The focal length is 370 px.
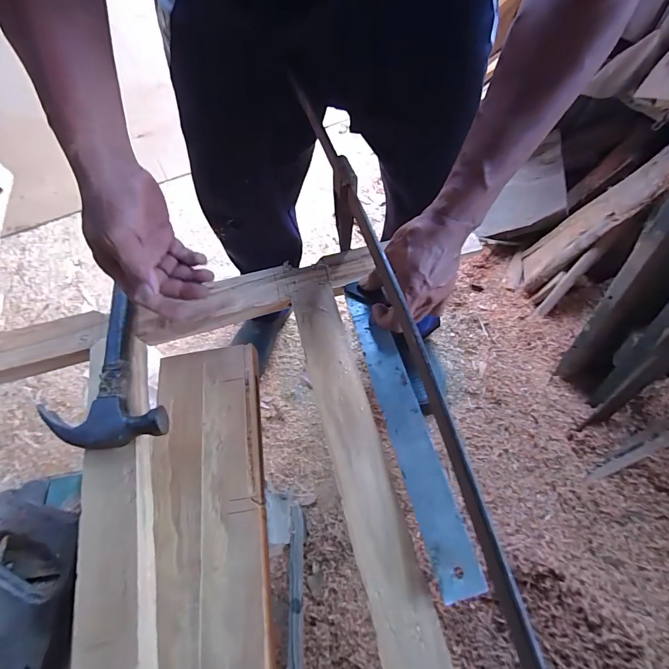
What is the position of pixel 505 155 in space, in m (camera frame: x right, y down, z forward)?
(0.148, -0.158, 0.309)

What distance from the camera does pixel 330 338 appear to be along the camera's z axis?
40.4cm

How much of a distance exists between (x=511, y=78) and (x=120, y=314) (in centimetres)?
45.0

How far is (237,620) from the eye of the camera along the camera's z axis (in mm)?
333

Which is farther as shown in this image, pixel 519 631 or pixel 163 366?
pixel 163 366

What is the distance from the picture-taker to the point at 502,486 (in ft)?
2.440

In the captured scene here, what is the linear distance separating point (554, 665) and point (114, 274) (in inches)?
30.28

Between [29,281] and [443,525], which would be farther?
[29,281]

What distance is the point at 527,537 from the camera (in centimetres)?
65.1

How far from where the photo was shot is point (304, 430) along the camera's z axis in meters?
0.895

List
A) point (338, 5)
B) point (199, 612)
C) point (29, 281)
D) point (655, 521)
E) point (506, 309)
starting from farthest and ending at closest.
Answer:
1. point (29, 281)
2. point (506, 309)
3. point (655, 521)
4. point (338, 5)
5. point (199, 612)

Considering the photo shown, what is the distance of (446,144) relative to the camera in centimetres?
43.5

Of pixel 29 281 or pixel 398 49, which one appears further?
pixel 29 281

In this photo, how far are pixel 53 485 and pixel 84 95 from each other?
1.333ft

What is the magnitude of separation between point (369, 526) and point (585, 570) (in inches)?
19.20

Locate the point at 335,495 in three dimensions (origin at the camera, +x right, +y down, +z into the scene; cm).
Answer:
(0.0, 34.6, 84.3)

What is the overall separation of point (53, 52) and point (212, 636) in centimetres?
48.8

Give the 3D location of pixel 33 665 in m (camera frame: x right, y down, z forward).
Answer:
(-0.259, 0.280, 0.339)

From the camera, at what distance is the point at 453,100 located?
41.3 cm

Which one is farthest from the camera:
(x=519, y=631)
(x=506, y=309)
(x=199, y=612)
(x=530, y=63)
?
(x=506, y=309)

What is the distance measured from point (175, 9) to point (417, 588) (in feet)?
2.085

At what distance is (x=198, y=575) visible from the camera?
13.65 inches

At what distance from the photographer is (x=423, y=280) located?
35.9 cm
